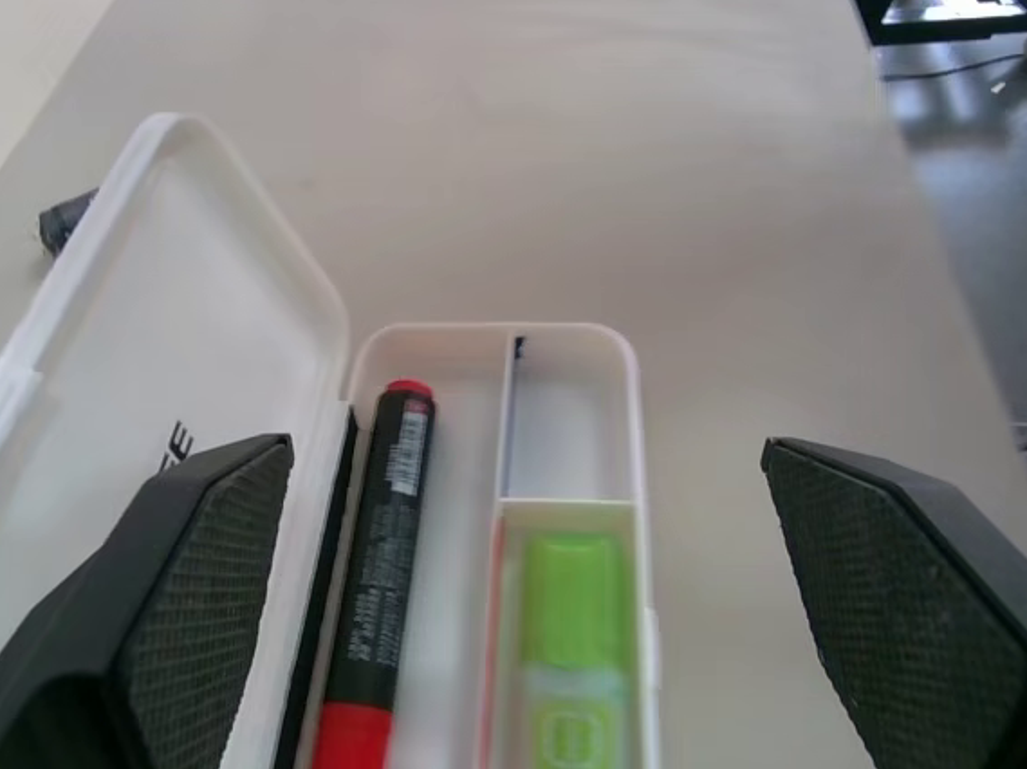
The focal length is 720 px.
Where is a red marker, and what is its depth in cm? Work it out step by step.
Position in the image: (354, 726)
Opposite edges: (341, 604), (405, 615)
Size in pixels = √((405 - 341)² + (615 - 604)²) = 65 px
Real size ≈ 1.6 cm
Distance from the camera = focal length · real size / size in pixels = 720 · 1.6 / 65 = 17.7 cm
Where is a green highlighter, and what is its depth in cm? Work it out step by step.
Position in the image: (576, 598)
Opposite edges: (520, 683), (627, 683)
Size in pixels = 627 - 520 = 107 px
Real size ≈ 2.5 cm
Distance from the camera = focal length · real size / size in pixels = 720 · 2.5 / 107 = 16.8 cm
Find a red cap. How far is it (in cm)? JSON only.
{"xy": [416, 387], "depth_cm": 21.2}
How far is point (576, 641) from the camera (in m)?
0.174
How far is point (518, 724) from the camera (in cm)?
16.6
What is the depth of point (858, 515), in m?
0.080
